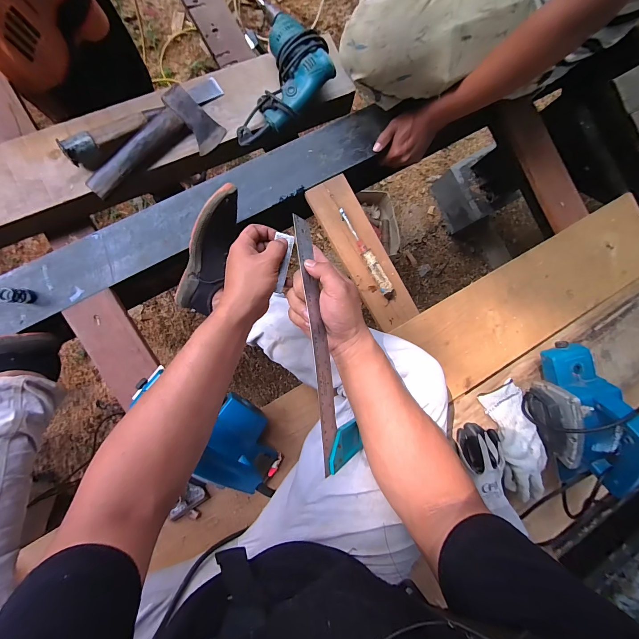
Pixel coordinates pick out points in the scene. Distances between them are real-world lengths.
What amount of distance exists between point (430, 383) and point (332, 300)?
18.7 centimetres

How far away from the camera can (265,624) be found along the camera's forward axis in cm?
23.2

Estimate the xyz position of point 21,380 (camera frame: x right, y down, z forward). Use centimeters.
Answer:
(-47.4, 9.7, 48.3)

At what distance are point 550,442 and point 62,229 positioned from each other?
3.573 ft

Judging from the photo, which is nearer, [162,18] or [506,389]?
[506,389]

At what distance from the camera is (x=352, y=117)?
642mm

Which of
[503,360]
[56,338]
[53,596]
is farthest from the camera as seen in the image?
[503,360]

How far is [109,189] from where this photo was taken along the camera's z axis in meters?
0.589

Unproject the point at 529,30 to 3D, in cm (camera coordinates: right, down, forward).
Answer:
(31.5, -43.4, 45.6)

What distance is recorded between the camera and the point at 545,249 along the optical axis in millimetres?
691

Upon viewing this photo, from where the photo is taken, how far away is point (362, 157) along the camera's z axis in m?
0.634

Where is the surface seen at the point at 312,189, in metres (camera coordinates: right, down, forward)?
(-0.015, -0.266, 0.622)

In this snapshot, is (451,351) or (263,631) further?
(451,351)

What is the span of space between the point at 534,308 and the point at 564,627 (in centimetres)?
63.7

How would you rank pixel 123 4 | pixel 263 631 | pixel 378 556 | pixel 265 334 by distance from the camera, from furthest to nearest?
pixel 123 4, pixel 265 334, pixel 378 556, pixel 263 631

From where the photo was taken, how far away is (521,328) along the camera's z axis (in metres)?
0.680

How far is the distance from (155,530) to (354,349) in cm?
26.9

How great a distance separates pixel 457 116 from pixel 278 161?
1.234ft

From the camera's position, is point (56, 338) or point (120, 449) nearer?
point (120, 449)

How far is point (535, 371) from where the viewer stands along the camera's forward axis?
615mm

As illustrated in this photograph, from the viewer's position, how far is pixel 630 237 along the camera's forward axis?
0.743 meters

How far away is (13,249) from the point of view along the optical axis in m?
1.370

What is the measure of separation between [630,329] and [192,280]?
0.914 metres
